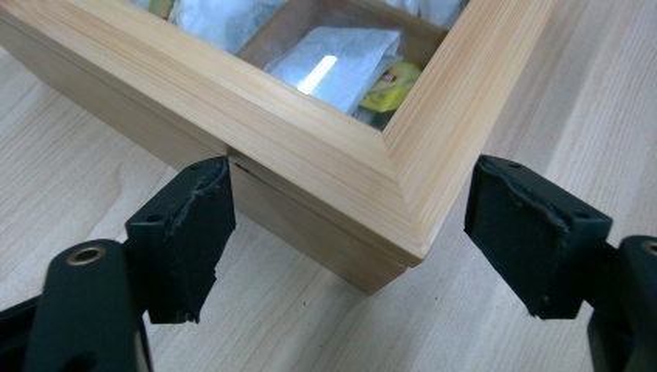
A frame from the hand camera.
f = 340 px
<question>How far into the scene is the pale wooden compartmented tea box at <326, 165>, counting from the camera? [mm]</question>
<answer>Approximately 91 millimetres.</answer>
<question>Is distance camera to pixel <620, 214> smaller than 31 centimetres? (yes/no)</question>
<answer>yes</answer>
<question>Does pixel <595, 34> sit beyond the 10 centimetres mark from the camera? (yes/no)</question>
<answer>yes</answer>
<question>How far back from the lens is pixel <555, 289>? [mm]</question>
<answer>Looks like 71 millimetres.</answer>
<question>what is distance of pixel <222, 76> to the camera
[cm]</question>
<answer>I'd estimate 10.0 centimetres.</answer>
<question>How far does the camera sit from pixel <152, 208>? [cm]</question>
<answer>The depth is 7.2 centimetres.</answer>
